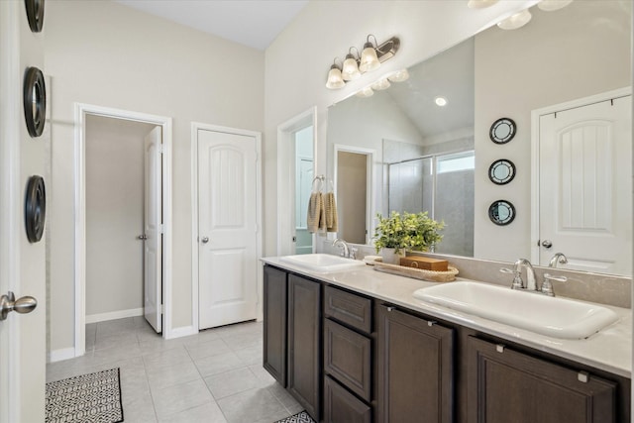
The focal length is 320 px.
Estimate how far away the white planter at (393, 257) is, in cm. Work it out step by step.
Edge pixels: (378, 253), (405, 255)
Real span ≈ 16.2 cm
Apparent span = sqrt((405 - 378)^2 + (255 - 253)^2) = 27 px
Depth = focal length * real span / apparent span = 320 * 16.2 / 27 = 192.0 cm
